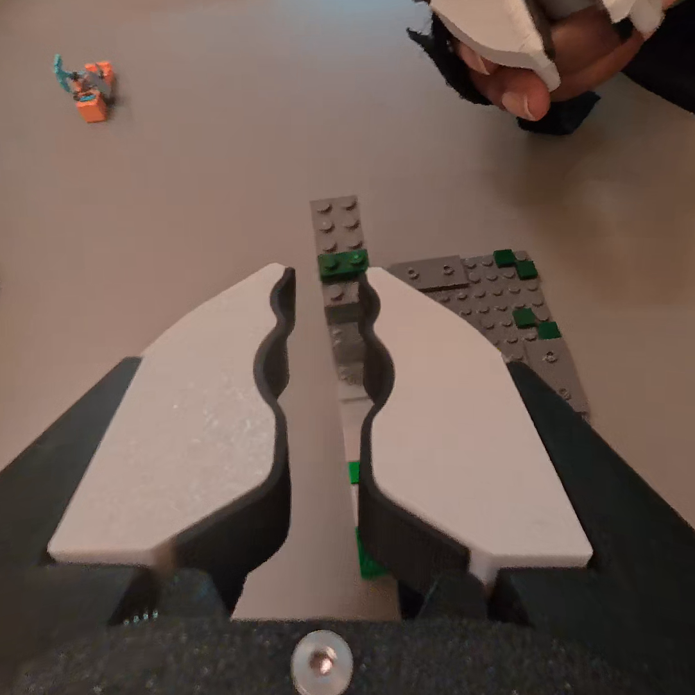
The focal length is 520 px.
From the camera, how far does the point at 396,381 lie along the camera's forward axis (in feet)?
0.298

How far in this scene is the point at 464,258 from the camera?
0.816 feet

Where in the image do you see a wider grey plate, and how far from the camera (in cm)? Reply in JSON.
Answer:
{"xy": [495, 307], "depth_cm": 23.4}

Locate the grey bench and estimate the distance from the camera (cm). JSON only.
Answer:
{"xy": [181, 200], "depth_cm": 26.9}

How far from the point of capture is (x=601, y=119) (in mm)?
284

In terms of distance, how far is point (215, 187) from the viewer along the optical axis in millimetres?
272

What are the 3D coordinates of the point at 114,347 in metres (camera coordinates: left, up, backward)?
(0.107, 0.001, -0.234)

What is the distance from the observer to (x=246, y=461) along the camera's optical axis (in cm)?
7.5

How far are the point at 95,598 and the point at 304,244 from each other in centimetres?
21.1

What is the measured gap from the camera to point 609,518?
71mm

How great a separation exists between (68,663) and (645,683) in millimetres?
57

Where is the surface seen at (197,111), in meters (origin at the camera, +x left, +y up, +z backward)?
(0.090, 0.143, -0.297)

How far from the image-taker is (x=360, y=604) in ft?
0.621

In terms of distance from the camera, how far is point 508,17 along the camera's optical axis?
0.132m
